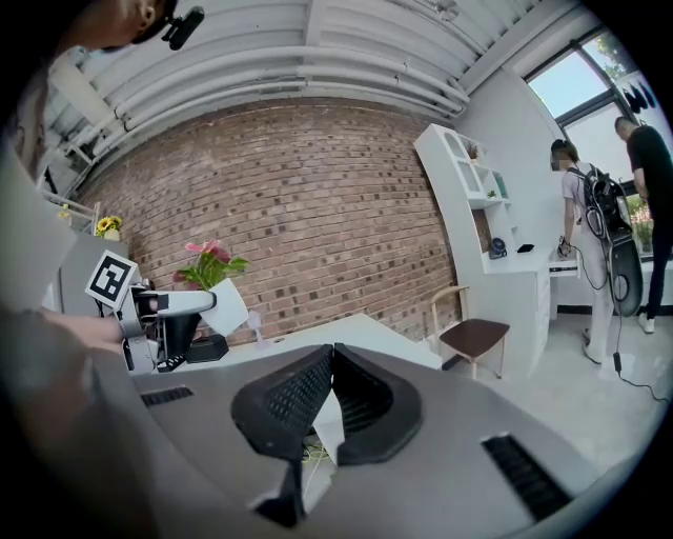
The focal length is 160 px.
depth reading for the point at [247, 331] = 781 mm
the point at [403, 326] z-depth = 1017 mm
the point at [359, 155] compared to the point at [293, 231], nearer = the point at [293, 231]
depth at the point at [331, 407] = 295 mm
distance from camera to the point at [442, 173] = 981 mm
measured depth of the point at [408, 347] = 451 mm
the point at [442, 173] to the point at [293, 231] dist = 1167 mm
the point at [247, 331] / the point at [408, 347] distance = 807 mm
